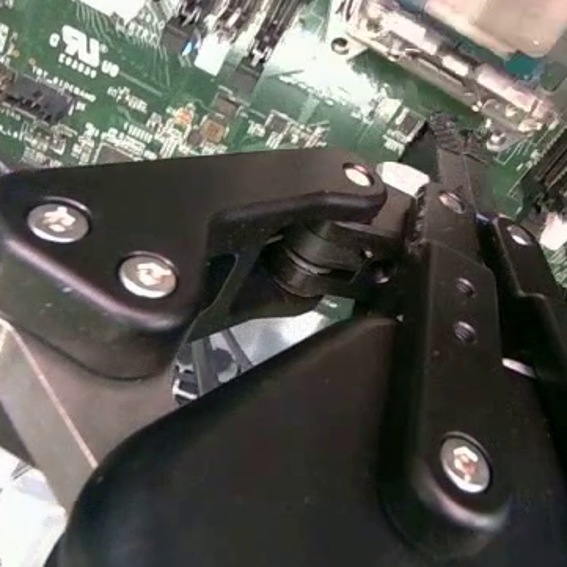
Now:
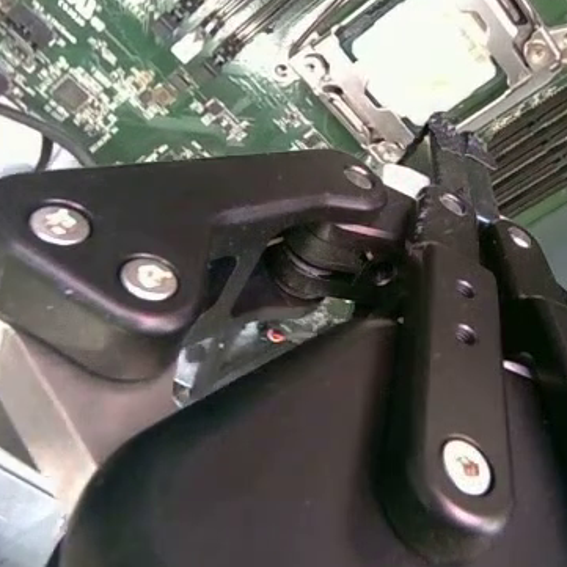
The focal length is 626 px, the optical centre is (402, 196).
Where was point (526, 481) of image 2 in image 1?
on the gripper
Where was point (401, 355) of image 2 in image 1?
on the gripper
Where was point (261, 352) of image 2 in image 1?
hidden
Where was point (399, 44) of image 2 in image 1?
out of view
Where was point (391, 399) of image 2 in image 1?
on the gripper
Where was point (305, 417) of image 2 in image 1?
on the gripper
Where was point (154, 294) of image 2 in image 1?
on the gripper
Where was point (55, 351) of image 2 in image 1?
on the gripper
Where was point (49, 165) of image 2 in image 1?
hidden
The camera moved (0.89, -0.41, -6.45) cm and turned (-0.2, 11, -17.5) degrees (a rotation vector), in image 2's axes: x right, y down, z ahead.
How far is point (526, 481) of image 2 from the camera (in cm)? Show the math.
Match in image 1: it moves with the camera, so can't triangulate
Depth ~ 7.2 cm
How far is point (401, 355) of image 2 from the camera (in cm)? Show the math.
Match in image 1: it moves with the camera, so can't triangulate
Depth ~ 7.9 cm
